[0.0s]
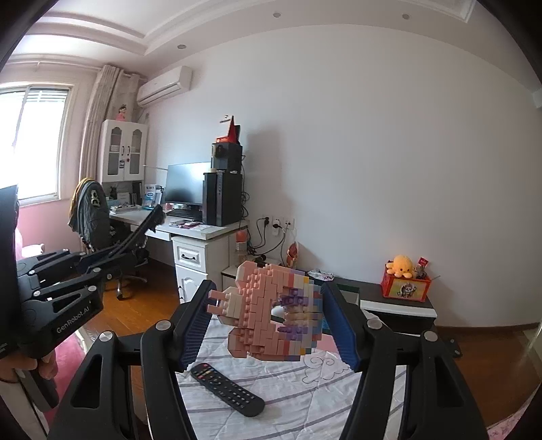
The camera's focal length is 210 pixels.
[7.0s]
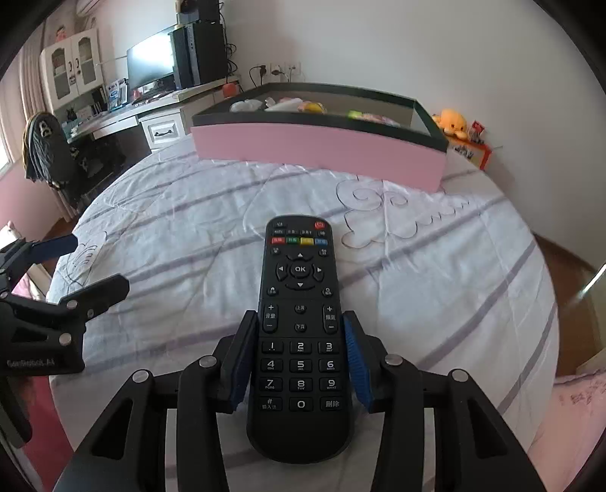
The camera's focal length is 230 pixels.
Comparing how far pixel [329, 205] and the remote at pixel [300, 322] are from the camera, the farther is pixel [329, 205].
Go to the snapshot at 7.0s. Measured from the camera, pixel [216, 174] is 0.22 meters away.
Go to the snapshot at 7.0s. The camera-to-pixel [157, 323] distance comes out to 0.12 meters.
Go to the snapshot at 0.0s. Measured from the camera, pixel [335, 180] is 1.38 meters away.
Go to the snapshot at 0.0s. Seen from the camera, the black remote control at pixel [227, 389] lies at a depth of 0.27 meters.
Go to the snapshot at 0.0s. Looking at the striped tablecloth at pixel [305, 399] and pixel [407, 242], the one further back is pixel [407, 242].
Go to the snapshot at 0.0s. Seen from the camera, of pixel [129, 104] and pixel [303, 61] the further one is pixel [129, 104].
